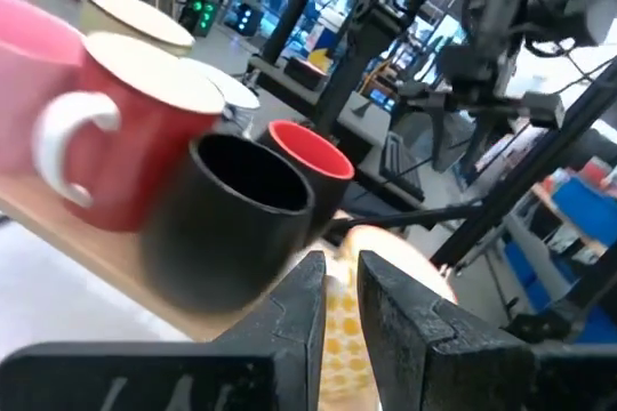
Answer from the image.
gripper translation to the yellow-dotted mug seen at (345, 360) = right by 1.2 centimeters; down by 11.1 centimeters; forward by 8.7 centimeters
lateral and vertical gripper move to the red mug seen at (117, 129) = left by 13.0 centimeters; up by 2.4 centimeters
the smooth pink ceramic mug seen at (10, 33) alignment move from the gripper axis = left by 22.9 centimeters; up by 8.5 centimeters
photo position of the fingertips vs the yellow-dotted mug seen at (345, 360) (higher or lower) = higher
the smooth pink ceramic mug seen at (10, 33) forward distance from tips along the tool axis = 19.8 centimeters
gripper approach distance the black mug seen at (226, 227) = 9.8 centimeters
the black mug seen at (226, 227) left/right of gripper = left
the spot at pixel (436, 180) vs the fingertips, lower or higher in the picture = higher
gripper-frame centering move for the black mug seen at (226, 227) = left by 5.7 centimeters; down by 2.6 centimeters
